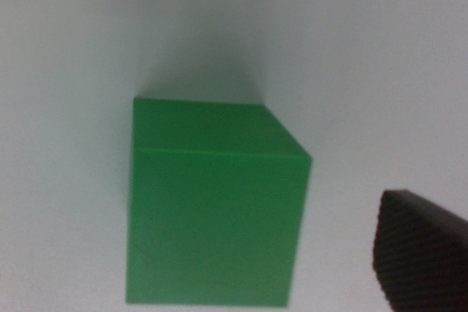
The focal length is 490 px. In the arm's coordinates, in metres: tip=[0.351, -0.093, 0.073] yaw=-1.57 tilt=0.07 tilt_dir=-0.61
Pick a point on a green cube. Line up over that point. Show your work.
Green cube: pixel (213, 203)
Going straight down, the gripper lands at: (176, 198)
Error right in the picture: about 0.010 m
Error up in the picture: about -0.003 m
Picture right, in the arm's axes = (cos(yaw), sin(yaw)) = (cos(-1.57), sin(-1.57)) = (0.001, -1.000)
Picture up, in the arm's axes = (-sin(yaw), cos(yaw)) = (1.000, 0.001)
Move = error right * picture right + error up * picture up = 0.010 * (0.001, -1.000) + (-0.003) * (1.000, 0.001) = (-0.003, -0.010) m
Target = tip + move = (0.351, -0.093) + (-0.003, -0.010) = (0.348, -0.103) m
Length of the move = sqrt((-0.003)^2 + (-0.010)^2) = 0.010 m
Lined up to begin with (within 0.02 m)? 0.010 < 0.02, so yes
